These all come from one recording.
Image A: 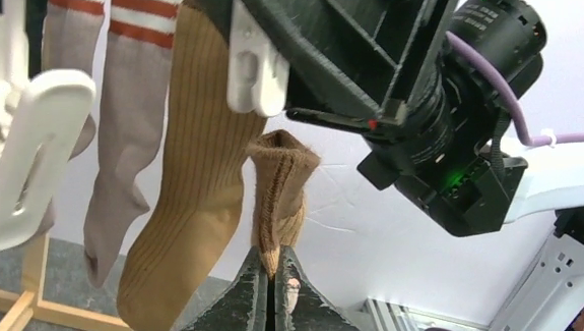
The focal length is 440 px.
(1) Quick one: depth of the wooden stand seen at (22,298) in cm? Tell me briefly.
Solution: I'd estimate 52.2 cm.
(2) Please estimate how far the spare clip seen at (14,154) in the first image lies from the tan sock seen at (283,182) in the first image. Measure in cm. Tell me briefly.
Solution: Somewhere around 6.3 cm.
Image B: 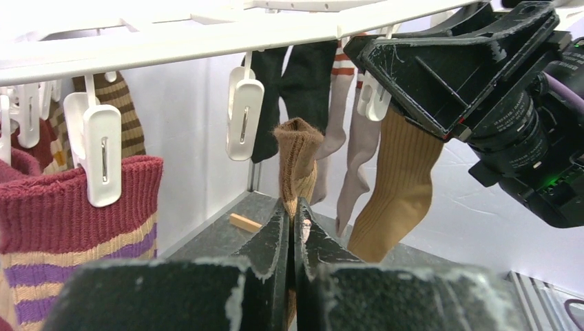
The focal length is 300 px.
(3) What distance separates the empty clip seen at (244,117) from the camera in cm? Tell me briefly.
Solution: Somewhere near 17.4 cm.
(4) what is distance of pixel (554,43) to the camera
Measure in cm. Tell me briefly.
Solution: Roughly 19.4 cm from the viewpoint.
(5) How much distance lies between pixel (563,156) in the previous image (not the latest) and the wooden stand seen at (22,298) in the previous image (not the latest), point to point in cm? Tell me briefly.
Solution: 60.1 cm or so.
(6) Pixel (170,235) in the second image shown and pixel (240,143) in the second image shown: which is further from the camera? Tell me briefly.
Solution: The more distant is pixel (170,235) in the second image shown.
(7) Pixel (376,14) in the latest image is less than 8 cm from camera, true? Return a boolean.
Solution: false
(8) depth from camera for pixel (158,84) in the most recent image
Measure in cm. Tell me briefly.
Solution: The depth is 49.8 cm.
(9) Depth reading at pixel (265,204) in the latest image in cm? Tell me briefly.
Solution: Close to 84.6 cm.
